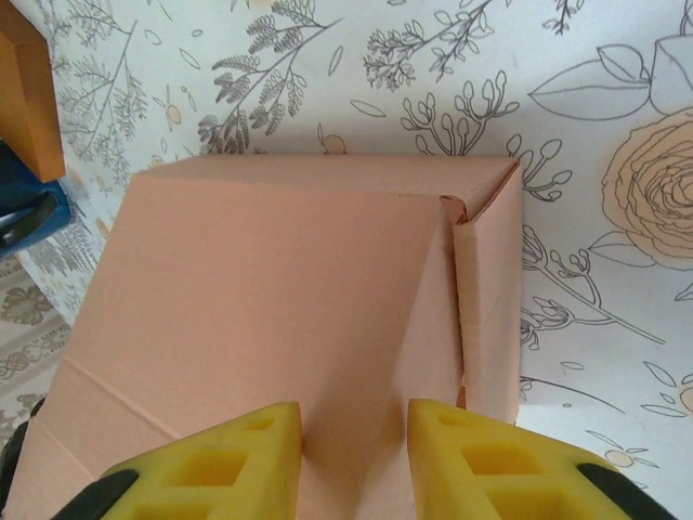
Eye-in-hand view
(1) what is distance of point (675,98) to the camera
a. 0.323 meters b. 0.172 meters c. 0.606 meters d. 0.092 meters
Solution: d. 0.092 meters
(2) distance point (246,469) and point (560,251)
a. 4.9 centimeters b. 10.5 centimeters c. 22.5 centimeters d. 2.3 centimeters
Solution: b. 10.5 centimeters
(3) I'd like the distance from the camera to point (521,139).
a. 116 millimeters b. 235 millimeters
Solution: a. 116 millimeters
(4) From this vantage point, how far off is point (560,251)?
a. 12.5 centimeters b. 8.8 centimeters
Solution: a. 12.5 centimeters
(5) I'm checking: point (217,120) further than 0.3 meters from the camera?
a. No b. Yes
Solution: a. No
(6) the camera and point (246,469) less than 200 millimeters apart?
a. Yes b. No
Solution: a. Yes
